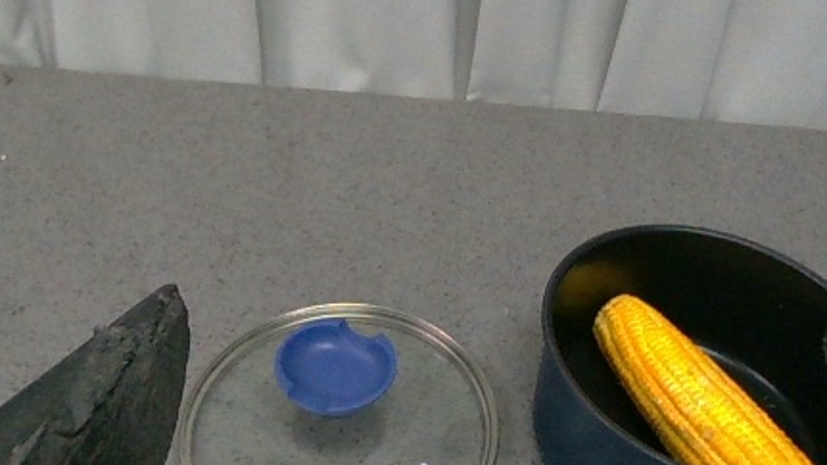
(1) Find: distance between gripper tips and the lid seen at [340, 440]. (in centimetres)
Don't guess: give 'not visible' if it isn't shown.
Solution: 33 centimetres.
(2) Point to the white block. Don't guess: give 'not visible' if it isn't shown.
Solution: not visible
